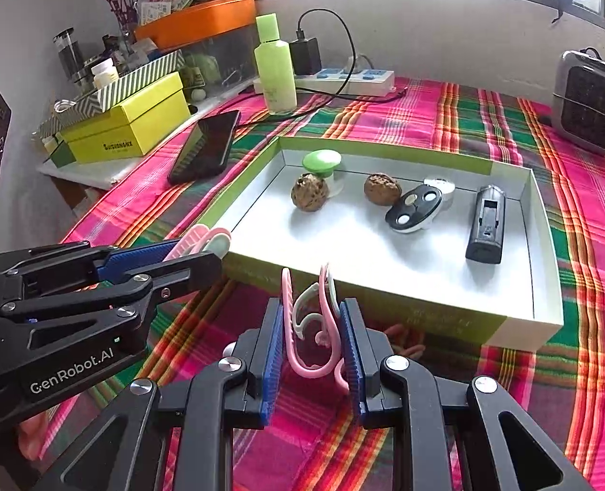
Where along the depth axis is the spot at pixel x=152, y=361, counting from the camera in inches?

7 in

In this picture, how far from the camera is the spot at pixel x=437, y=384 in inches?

3 in

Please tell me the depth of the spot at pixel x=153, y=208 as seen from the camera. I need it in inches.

12 in

